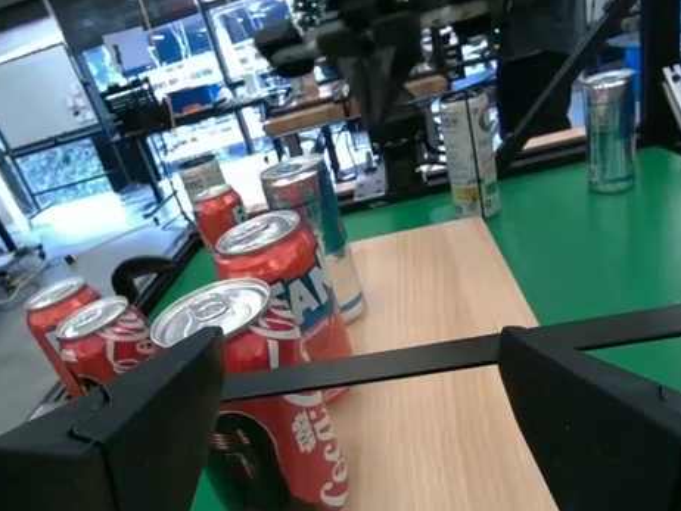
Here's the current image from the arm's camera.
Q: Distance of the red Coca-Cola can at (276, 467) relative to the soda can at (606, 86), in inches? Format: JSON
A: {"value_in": 22.5}
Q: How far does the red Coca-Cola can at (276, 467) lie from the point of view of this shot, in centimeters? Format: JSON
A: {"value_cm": 20.7}
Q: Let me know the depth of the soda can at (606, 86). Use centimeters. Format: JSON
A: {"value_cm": 54.7}
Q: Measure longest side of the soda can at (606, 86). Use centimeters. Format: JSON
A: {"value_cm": 14.3}
